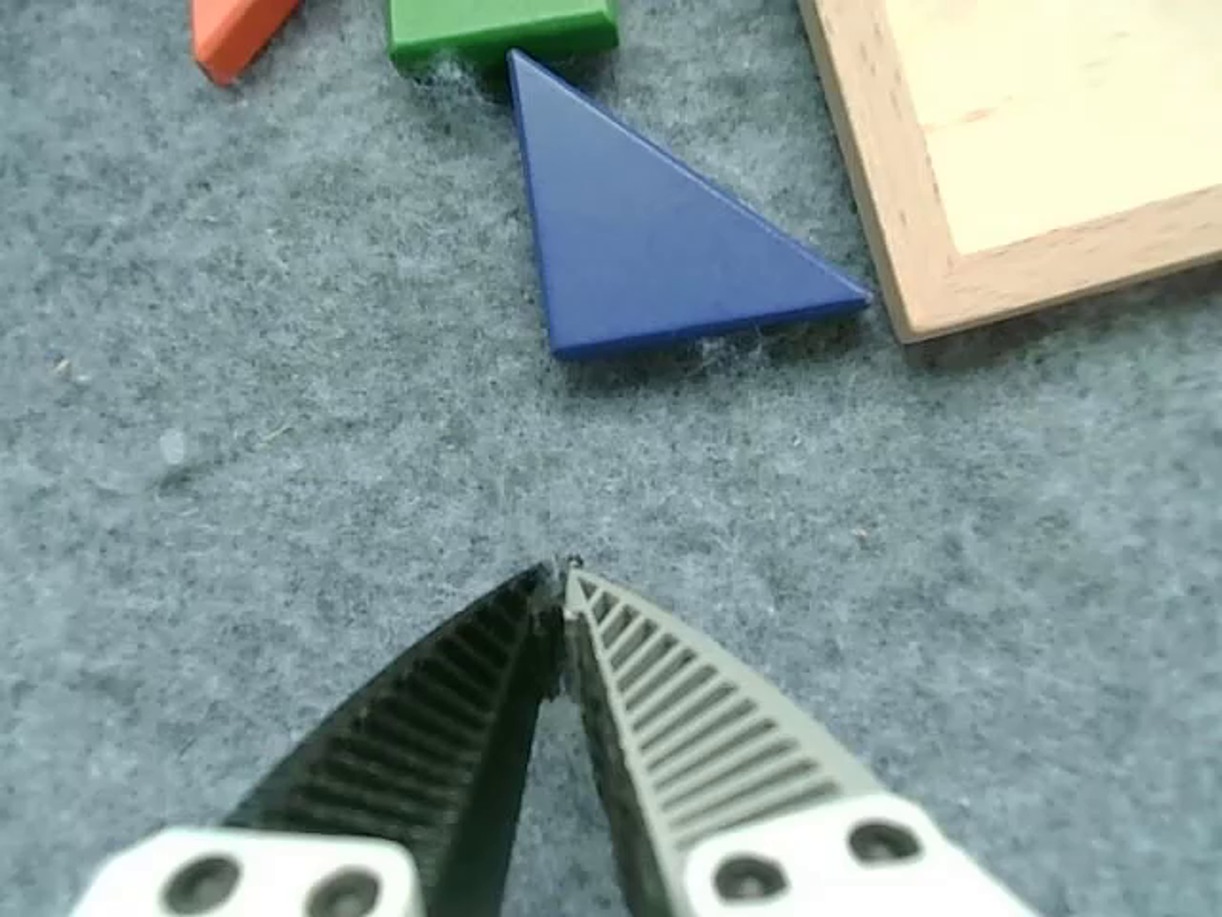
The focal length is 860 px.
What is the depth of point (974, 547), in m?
0.13
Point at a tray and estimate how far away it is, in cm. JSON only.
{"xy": [894, 193], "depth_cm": 12.4}
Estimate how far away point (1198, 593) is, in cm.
12.6
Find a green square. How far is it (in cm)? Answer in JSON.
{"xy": [499, 29], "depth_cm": 13.0}
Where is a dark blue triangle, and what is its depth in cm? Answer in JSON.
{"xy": [650, 239], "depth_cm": 12.6}
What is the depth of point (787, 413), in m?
0.13
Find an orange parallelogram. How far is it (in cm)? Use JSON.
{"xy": [235, 29], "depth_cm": 13.6}
